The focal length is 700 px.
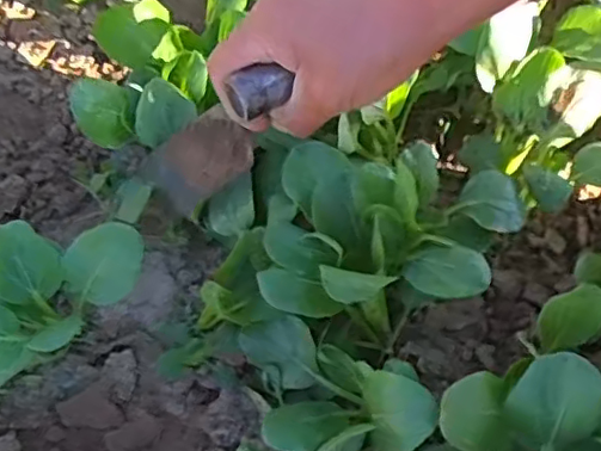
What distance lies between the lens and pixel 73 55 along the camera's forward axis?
0.624m

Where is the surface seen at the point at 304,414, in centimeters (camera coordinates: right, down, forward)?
(0.2, 12.4, 45.9)

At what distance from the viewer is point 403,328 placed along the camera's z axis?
1.709 feet

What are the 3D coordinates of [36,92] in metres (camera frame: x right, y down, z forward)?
(-0.226, -0.114, 0.612)

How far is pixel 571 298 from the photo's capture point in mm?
426

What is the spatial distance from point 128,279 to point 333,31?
9.25 inches

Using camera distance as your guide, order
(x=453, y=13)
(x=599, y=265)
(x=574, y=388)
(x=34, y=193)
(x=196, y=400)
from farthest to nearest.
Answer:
(x=34, y=193) > (x=196, y=400) > (x=599, y=265) > (x=574, y=388) > (x=453, y=13)

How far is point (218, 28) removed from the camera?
52.3 cm

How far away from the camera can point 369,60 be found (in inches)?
13.14

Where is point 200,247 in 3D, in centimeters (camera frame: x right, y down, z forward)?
(-7.9, 1.8, 56.0)

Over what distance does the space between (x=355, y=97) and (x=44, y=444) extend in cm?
33.9

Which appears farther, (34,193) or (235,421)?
(34,193)

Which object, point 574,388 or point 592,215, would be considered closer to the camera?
point 574,388

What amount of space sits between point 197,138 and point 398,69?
0.638ft

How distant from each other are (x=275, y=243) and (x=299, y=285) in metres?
0.034

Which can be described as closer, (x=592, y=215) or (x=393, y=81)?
(x=393, y=81)

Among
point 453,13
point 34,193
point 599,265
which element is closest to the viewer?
point 453,13

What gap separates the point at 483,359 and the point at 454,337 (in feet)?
0.090

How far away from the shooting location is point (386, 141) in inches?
22.30

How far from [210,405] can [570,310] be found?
25.7 centimetres

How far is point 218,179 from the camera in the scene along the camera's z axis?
20.04 inches

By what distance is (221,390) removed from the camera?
517 mm

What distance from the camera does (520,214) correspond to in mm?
496
